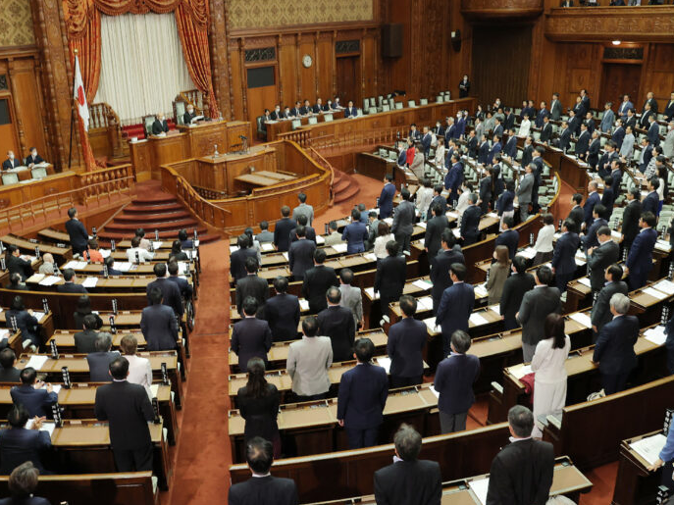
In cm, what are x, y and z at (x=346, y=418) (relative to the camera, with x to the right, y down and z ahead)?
(7, 128, 503)

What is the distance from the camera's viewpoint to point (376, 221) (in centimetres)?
1155

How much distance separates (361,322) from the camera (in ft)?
25.9

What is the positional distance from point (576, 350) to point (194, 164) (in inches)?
480

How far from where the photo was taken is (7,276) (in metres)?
9.65

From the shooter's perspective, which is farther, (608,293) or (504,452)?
(608,293)

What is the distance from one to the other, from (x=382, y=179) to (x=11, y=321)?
13.4 metres

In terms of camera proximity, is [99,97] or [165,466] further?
[99,97]

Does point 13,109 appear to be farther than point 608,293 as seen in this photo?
Yes

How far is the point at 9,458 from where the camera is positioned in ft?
15.3

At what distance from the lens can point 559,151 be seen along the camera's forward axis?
16821 mm

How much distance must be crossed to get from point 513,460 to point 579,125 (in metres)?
15.5

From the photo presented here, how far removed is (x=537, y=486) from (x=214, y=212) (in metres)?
11.5

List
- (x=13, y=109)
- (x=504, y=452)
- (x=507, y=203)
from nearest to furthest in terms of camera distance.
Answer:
1. (x=504, y=452)
2. (x=507, y=203)
3. (x=13, y=109)

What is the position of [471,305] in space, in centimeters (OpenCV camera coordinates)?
(133, 53, 662)

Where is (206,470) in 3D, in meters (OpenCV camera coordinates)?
(-1.23, 2.05, 6.01)

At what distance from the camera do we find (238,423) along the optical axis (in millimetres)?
5397

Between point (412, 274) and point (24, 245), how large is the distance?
704 centimetres

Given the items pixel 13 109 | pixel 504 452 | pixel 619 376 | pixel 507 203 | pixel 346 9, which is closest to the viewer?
pixel 504 452

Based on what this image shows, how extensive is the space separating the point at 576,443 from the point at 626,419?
1.60ft

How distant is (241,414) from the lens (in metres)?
4.93

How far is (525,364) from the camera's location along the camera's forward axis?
614cm

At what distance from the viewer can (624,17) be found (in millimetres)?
18142
